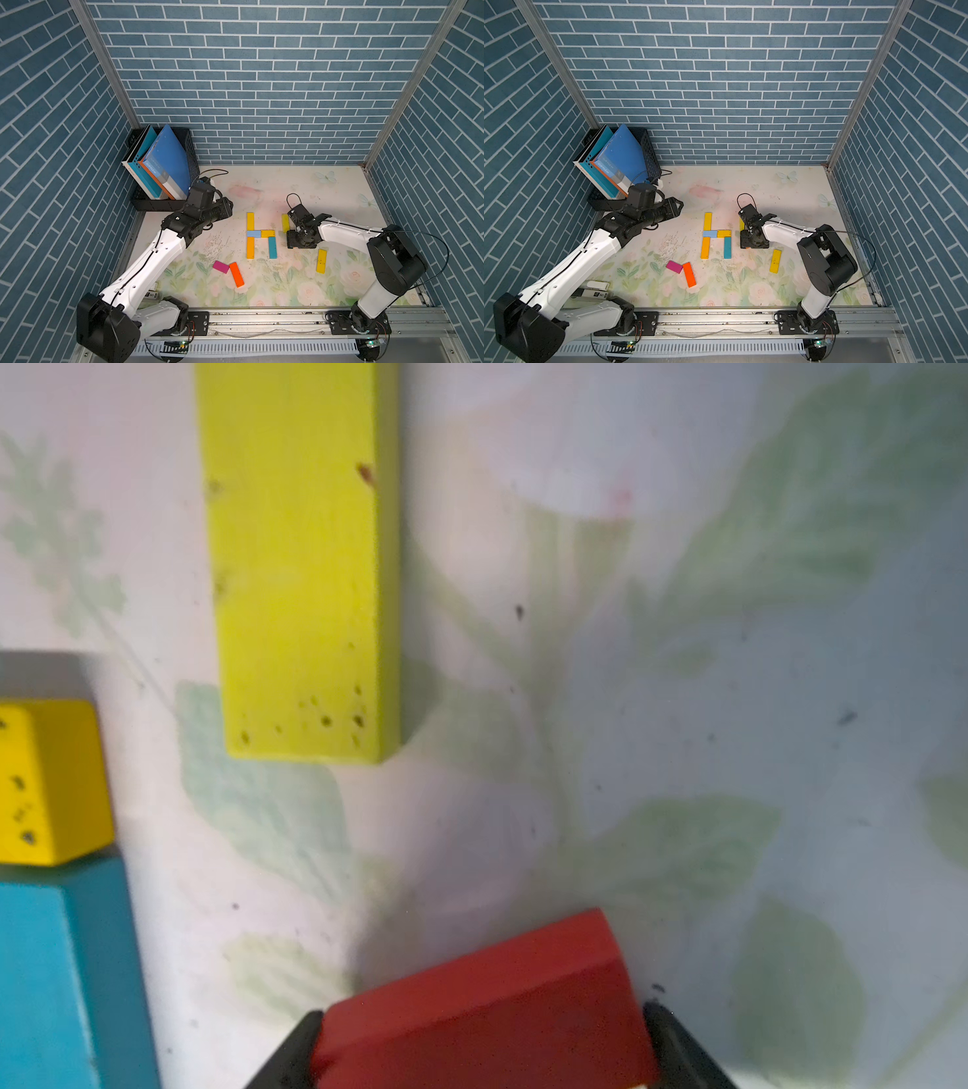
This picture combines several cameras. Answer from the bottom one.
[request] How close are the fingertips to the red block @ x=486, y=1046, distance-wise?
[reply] About 1.5 cm.
